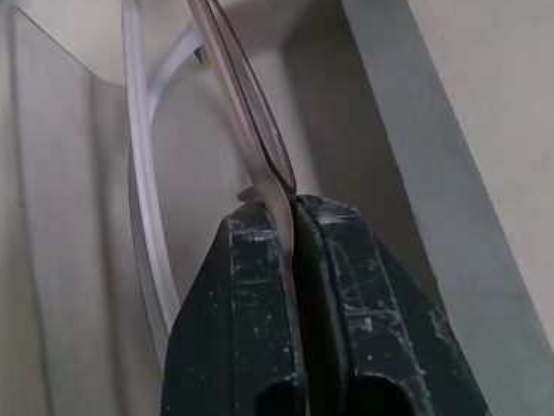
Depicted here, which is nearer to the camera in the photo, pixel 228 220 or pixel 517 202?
pixel 228 220

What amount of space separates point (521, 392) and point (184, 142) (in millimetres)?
99

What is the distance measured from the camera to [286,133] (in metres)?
0.16

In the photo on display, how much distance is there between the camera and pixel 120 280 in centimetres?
14.9

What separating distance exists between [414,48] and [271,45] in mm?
43

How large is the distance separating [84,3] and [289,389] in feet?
0.52

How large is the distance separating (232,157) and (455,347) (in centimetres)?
9.7

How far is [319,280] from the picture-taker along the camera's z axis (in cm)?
7.6

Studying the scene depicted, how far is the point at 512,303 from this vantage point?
0.405 feet

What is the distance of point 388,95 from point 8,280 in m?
0.11

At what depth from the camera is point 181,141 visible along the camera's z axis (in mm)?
163

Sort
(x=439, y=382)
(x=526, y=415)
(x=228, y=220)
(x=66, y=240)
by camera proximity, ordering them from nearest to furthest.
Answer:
(x=439, y=382), (x=228, y=220), (x=526, y=415), (x=66, y=240)

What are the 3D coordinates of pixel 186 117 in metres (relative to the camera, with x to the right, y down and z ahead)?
(-0.026, -0.026, 0.165)

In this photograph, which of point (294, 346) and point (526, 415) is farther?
point (526, 415)

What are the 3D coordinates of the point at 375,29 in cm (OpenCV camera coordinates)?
(2.3, -4.3, 13.9)

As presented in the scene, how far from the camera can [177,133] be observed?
0.536 ft

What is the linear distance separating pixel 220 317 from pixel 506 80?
0.12m

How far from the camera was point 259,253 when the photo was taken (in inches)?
3.10

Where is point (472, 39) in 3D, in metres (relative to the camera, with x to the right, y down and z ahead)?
(0.054, -0.047, 0.166)

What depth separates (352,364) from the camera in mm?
65

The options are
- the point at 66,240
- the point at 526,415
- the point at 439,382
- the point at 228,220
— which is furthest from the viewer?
the point at 66,240

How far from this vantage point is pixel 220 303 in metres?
0.07

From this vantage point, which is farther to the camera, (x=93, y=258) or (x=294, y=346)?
(x=93, y=258)
